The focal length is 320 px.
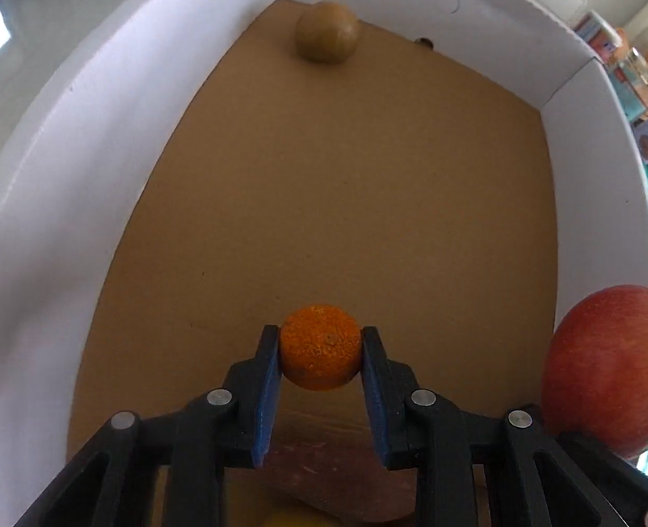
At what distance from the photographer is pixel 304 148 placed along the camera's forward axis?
0.561 ft

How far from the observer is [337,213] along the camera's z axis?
6.54 inches

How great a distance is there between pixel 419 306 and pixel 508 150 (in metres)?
0.151

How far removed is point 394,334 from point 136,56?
17.1 cm

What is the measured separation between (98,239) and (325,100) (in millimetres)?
150

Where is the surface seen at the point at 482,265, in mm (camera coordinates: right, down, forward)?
(96, 2, 180)

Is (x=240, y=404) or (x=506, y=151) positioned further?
(x=506, y=151)

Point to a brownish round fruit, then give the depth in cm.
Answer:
(326,32), 16.8 cm

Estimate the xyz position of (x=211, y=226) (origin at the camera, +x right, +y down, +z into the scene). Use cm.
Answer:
(-5.4, -1.8, 15.0)

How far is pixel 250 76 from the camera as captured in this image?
0.175 m

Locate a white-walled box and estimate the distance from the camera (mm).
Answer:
(60, 178), 78 mm

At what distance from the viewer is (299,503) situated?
5.00 inches

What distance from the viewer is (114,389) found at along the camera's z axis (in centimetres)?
12.1

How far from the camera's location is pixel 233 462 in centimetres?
6.4

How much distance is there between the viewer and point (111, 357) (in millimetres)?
124

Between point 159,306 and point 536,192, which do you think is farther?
point 536,192

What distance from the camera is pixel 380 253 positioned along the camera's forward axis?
0.166 metres

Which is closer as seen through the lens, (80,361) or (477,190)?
(80,361)

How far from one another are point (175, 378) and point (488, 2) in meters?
0.325
